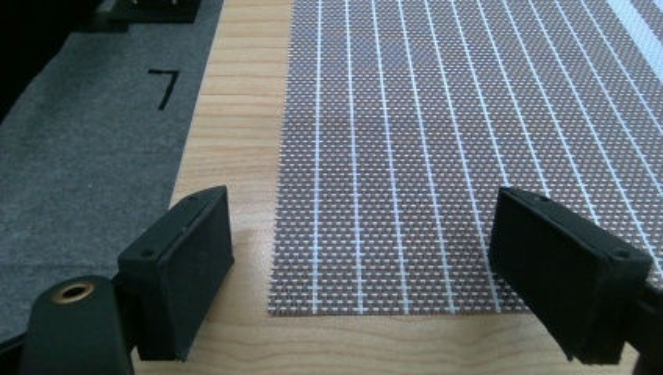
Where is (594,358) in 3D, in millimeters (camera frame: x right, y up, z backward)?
(49, -32, -63)

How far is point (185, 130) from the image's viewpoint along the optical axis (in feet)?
3.138

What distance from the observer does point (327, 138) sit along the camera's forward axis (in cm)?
12.3

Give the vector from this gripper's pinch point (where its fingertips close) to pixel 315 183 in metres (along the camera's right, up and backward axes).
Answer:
(-0.015, 0.009, -0.001)

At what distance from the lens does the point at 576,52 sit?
0.478ft

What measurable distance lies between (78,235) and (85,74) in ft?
1.844

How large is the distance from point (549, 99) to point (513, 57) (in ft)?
0.082

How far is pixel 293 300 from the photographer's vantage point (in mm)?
96

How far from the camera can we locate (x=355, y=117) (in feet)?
0.419

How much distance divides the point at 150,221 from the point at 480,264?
87.6 cm

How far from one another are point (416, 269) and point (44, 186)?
3.557 ft

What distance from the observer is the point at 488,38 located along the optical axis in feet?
0.490

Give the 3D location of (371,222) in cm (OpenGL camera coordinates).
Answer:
(1.2, -1.1, -10.7)

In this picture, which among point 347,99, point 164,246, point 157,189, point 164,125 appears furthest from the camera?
point 164,125

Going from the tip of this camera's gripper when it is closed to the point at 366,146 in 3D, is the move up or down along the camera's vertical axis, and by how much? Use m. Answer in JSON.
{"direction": "up", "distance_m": 0.022}

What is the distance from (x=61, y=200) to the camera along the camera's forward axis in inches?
33.45

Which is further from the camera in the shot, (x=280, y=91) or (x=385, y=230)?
(x=280, y=91)

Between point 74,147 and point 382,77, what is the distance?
42.34 inches

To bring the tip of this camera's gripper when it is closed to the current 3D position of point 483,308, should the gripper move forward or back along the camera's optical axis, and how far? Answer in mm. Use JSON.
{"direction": "back", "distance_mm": 19}

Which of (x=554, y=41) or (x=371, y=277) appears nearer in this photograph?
(x=371, y=277)

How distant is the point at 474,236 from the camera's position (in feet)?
0.344

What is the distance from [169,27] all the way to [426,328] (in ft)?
4.493

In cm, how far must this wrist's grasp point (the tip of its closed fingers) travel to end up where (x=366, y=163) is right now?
1.7

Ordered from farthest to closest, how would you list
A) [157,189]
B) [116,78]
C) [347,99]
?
1. [116,78]
2. [157,189]
3. [347,99]

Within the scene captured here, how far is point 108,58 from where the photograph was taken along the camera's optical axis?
109.3cm

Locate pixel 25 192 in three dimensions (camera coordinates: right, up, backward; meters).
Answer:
(-0.782, -0.013, -0.860)

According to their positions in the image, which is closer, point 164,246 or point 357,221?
point 164,246
